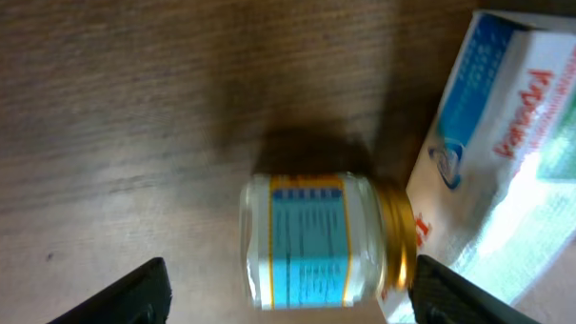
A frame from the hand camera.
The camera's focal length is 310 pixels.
### For the surface at (x=35, y=187) and the surface at (x=272, y=266), whose distance to the camera is larger?
The surface at (x=35, y=187).

### camera to the surface at (x=234, y=273) distance pls
14.6 cm.

### depth of the surface at (x=44, y=82)
9.1 cm.

### distance from the surface at (x=44, y=82) to the surface at (x=234, y=273)?
10.4 cm.

### Distance from the surface at (x=455, y=265) to the surface at (x=447, y=87)?
5.6 cm.

### Give me the range from the camera to the surface at (x=545, y=233).
9.1 cm.

